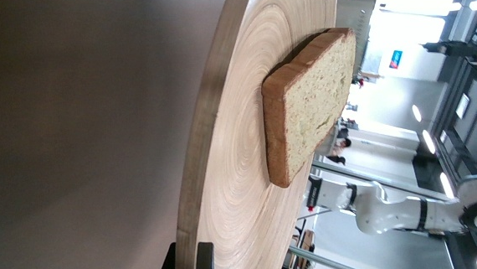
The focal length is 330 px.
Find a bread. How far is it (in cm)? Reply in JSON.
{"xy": [310, 101], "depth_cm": 24.3}
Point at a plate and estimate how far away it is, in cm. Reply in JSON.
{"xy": [247, 210], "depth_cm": 23.7}
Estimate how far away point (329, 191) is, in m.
1.23
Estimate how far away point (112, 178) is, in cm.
28.2
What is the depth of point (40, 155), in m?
0.21
